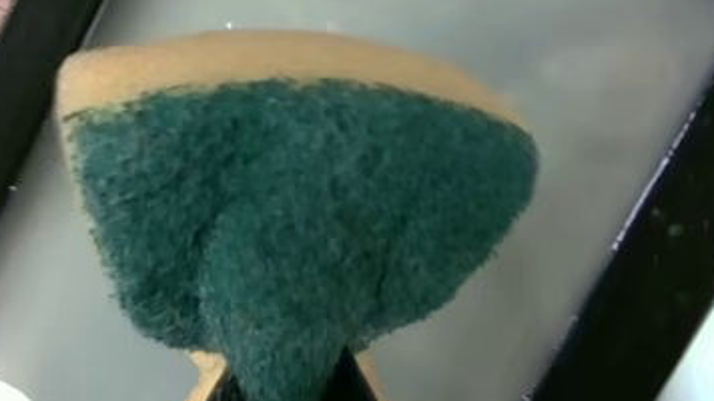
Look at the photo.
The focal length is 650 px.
| farther target (the point at <93, 385>, the sponge @ <295, 209>) | point at <93, 385> |
| viewer distance to the point at <161, 189> (m) | 0.07 |
| farther from lens, the point at <111, 239> or the point at <21, 43> | point at <21, 43> |
| the point at <580, 133> observed depth (m) | 0.20 |
